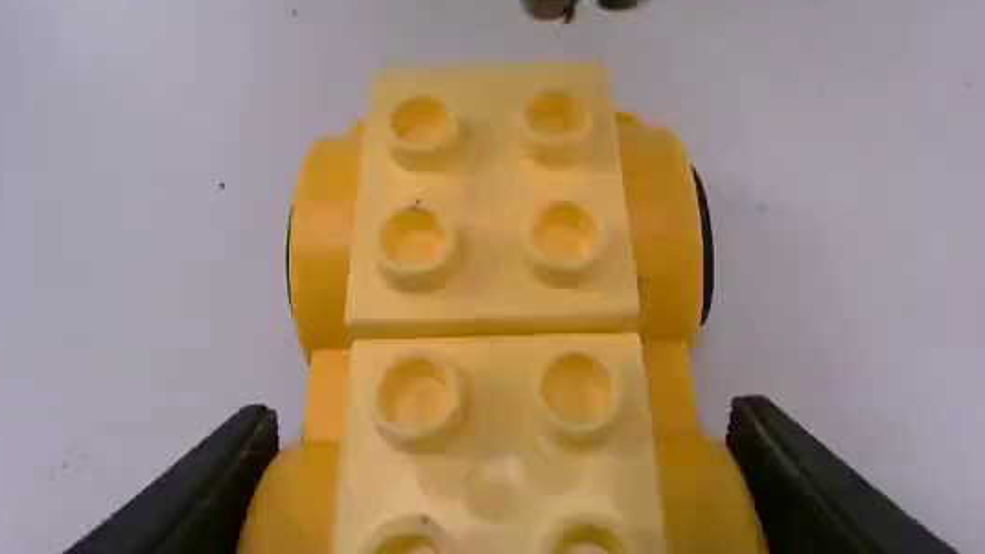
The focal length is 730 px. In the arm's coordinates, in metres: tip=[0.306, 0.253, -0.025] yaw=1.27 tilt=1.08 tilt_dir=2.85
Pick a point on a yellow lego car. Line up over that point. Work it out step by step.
Yellow lego car: pixel (488, 201)
Where the gripper would land: (511, 444)
Error right in the image ≈ -0.003 m
Error up in the image ≈ 0.022 m
Image right, in the arm's axes = (cos(yaw), sin(yaw)) = (cos(1.27), sin(1.27)) = (0.296, 0.955)
Image up, in the arm's axes = (-sin(yaw), cos(yaw)) = (-0.955, 0.296)
Move = error right × image right + error up × image up = -0.003 × (0.296, 0.955) + 0.022 × (-0.955, 0.296) = (-0.022, 0.004) m
Target = tip + move = (0.306, 0.253) + (-0.022, 0.004) = (0.284, 0.257) m
Distance to move = √((-0.022)² + 0.004²) = 0.022 m
Lined up before moving (within 0.02 m)? 0.022 ≥ 0.02, so no
